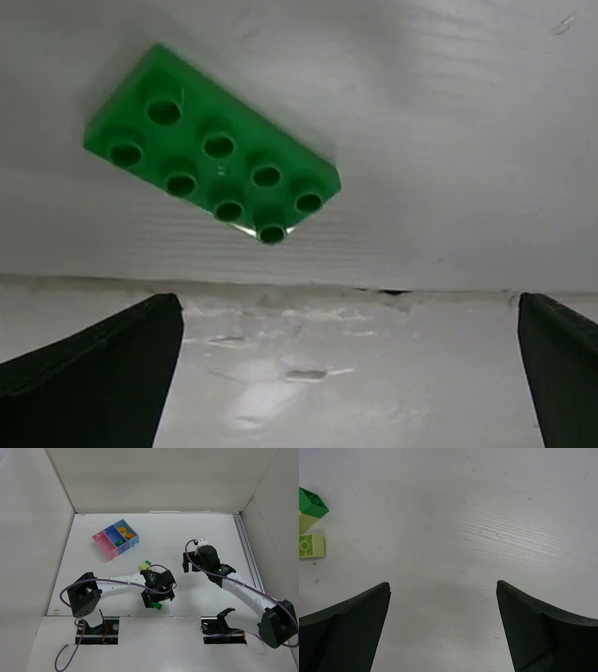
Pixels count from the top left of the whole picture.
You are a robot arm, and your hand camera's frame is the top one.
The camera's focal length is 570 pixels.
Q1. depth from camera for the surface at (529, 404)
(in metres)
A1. The surface at (529, 404) sits about 0.320 m away.

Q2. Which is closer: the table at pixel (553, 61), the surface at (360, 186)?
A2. The table at pixel (553, 61) is nearer the lens.

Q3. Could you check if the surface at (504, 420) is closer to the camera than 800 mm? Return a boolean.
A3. true

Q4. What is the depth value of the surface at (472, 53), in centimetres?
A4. 15.2 cm or so.

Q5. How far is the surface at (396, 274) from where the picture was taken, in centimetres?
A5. It's 21.6 cm away.

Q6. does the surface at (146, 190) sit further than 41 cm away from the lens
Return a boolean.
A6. false

